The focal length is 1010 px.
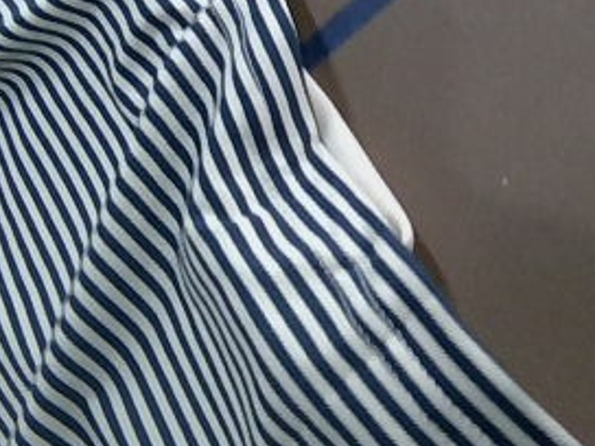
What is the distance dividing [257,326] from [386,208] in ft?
0.15

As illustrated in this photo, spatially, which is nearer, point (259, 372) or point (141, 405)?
point (259, 372)

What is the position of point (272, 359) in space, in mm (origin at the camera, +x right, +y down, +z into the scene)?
(-6, 32, 239)

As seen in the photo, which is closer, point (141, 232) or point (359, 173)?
point (359, 173)

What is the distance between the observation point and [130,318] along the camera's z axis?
0.29 metres

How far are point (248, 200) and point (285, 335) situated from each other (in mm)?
43

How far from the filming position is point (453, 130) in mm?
268

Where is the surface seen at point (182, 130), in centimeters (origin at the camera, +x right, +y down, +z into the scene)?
(-3.2, -2.6, 29.0)

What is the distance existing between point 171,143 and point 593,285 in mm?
124

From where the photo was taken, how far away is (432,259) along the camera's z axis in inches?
10.39

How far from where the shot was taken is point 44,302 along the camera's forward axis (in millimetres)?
324

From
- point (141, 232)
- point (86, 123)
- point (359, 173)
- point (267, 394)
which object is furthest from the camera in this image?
point (86, 123)

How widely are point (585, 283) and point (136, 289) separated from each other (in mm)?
127

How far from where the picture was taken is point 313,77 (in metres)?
0.30

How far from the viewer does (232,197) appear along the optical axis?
0.874ft

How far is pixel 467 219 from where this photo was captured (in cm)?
26.1

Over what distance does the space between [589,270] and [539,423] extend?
0.05m

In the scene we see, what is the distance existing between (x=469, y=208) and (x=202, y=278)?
7.2 cm

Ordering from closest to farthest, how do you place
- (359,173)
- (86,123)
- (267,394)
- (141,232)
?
(267,394), (359,173), (141,232), (86,123)

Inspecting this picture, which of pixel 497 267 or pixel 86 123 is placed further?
pixel 86 123

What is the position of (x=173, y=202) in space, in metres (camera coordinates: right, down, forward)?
(-0.035, -0.006, 0.292)

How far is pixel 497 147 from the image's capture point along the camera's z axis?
0.854 feet

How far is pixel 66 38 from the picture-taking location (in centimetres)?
33.7
